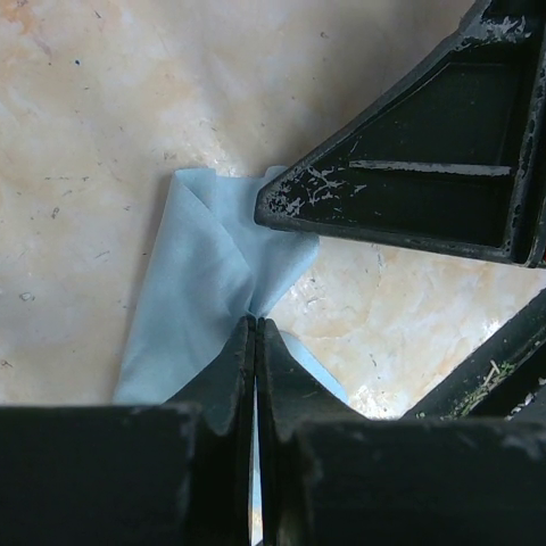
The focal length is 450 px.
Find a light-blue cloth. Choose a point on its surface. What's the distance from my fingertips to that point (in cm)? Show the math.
Where the fingertips would meet: at (257, 331), depth ≈ 14.9 cm
Light-blue cloth: at (220, 267), depth ≈ 16.0 cm
Forward = object depth - fingertip depth = 16.0 - 14.9 = 1.1 cm
Right of the fingertips ≈ -1.3 cm
Down from the fingertips ≈ -2.1 cm
Distance = √(forward² + right² + down²) = √(1.1² + (-1.3)² + (-2.1)²) = 2.7 cm
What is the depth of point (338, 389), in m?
0.185
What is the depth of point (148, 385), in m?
0.157
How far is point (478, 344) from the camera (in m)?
0.210
